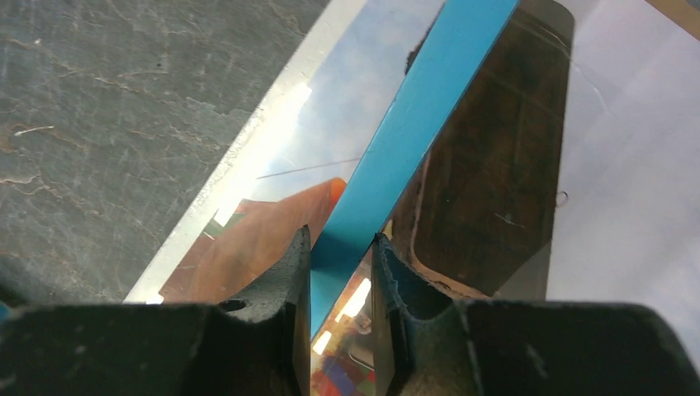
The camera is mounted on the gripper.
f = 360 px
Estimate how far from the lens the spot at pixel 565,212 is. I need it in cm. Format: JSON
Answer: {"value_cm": 18.3}
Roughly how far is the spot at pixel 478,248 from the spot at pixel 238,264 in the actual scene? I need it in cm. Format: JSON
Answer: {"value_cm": 14.3}
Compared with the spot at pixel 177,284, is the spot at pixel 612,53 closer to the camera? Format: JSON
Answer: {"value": true}
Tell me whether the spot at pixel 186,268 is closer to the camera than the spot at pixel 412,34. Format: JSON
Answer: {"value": false}
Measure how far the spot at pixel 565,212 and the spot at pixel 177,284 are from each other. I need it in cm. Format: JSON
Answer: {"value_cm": 23.4}
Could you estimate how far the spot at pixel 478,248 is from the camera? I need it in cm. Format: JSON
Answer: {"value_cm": 19.3}
